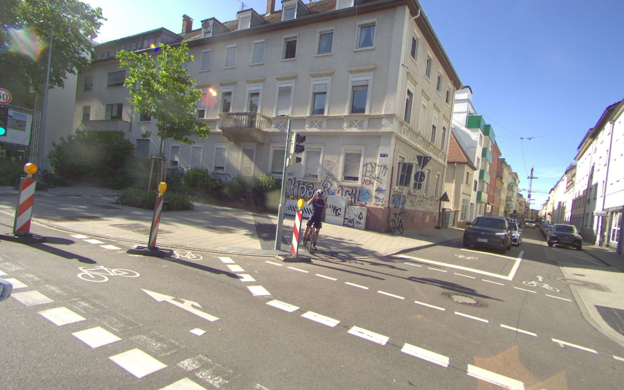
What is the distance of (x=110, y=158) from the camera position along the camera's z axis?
22.3 m

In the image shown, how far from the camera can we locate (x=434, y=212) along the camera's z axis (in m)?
25.2

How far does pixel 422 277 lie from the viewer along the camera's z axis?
7.82 m

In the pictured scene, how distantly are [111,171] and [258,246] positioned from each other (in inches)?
747

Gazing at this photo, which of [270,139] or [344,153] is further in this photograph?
[270,139]

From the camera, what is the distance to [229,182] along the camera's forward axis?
66.7 ft

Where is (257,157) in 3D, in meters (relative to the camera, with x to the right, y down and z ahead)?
(-3.68, -2.97, 21.24)

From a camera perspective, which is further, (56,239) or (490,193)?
(490,193)

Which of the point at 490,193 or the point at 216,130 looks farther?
the point at 490,193

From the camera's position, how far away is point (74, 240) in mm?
7071

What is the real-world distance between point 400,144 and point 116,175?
20420mm

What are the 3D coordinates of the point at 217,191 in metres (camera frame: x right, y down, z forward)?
(-6.36, -0.77, 21.28)

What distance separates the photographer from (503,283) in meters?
8.42

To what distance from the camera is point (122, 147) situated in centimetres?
2273

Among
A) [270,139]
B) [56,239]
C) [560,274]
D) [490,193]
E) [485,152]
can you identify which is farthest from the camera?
[490,193]

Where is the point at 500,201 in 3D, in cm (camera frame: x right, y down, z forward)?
(4078, -44, 7009)

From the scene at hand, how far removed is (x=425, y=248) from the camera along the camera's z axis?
14058 mm

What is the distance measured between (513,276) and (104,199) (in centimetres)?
1789

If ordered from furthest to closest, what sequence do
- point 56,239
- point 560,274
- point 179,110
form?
point 179,110 > point 560,274 > point 56,239

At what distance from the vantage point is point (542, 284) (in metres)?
8.95

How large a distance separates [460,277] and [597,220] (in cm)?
3386

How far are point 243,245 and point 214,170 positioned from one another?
1567 cm

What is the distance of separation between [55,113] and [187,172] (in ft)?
88.8
